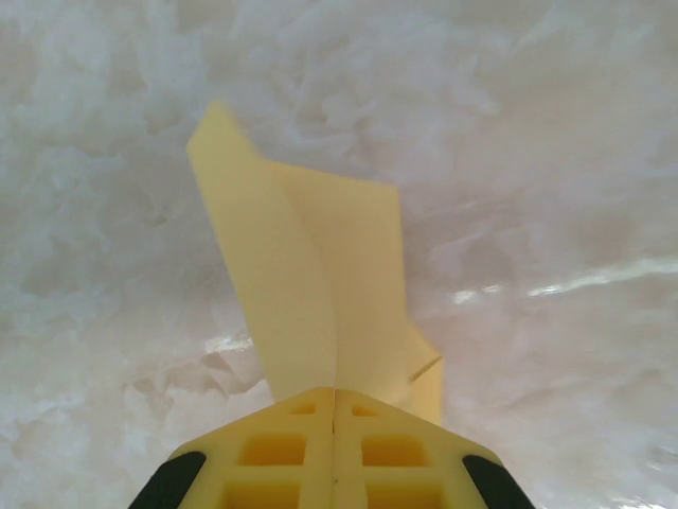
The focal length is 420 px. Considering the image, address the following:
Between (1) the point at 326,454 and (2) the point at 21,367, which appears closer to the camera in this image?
(1) the point at 326,454

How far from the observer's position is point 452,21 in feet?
0.563

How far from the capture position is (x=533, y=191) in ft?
0.531

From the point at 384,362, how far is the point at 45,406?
17.2 centimetres

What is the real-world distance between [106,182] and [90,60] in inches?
2.49

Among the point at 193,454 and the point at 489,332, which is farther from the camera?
the point at 489,332

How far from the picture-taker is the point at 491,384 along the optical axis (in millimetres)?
161

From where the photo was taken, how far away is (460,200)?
167mm

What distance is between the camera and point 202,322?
0.615 ft

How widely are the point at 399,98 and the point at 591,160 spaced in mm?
79

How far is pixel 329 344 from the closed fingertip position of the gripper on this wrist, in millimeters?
49

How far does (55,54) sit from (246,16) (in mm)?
104

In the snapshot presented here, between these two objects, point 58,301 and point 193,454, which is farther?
point 58,301

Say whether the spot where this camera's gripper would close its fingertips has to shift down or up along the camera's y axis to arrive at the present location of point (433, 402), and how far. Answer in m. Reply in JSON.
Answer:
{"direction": "down", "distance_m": 0.022}

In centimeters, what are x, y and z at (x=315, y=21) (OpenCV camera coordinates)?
(-0.8, -10.5, 18.4)

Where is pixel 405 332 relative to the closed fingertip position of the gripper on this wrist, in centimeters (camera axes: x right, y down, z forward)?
(2.7, -0.6, 6.6)

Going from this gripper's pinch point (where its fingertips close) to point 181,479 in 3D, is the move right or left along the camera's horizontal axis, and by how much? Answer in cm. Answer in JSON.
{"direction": "left", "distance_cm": 2.1}

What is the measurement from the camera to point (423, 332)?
168 millimetres

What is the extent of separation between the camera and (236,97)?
0.621 feet

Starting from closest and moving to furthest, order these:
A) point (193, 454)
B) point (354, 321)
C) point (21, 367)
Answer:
point (193, 454), point (354, 321), point (21, 367)

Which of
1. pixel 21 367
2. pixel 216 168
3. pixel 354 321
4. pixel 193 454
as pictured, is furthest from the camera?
pixel 21 367

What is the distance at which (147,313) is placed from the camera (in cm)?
19.3

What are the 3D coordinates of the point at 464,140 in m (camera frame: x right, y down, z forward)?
(0.054, -0.048, 0.168)

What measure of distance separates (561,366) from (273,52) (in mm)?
178

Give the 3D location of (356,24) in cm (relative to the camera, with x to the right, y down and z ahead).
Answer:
(1.1, -10.1, 18.0)

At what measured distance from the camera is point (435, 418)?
0.164 m

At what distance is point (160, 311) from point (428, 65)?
160mm
